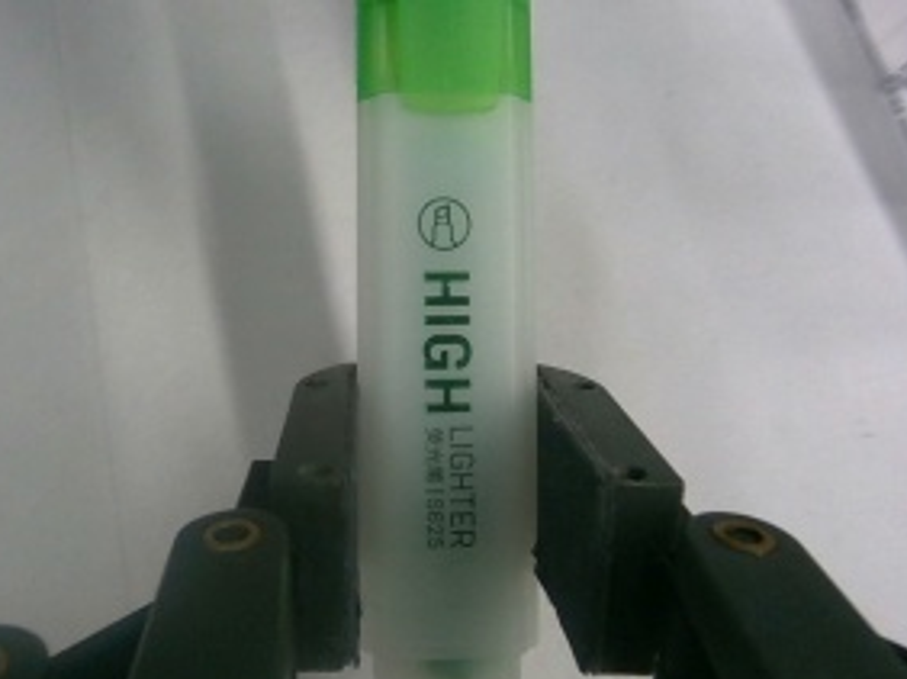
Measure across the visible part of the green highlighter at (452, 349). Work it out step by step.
Actual span ≈ 2.0 cm
Edges: (361, 349), (532, 349)
Apparent span = 532 - 361 = 171 px
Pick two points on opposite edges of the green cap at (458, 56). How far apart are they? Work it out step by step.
Actual span ≈ 2.0 cm
Edges: (358, 56), (529, 56)
Apparent span = 529 - 358 = 171 px
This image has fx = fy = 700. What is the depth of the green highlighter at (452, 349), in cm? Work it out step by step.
Distance = focal length * actual span / apparent span = 700 * 2.0 / 171 = 8.2 cm
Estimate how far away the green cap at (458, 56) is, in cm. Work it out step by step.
Distance = focal length * actual span / apparent span = 700 * 2.0 / 171 = 8.2 cm
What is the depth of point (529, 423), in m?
0.083
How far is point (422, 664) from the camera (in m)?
0.081
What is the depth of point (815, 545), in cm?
16.6
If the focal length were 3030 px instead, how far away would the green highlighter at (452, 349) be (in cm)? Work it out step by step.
Distance = focal length * actual span / apparent span = 3030 * 2.0 / 171 = 35.4 cm
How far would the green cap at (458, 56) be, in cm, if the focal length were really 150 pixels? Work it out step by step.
Distance = focal length * actual span / apparent span = 150 * 2.0 / 171 = 1.8 cm
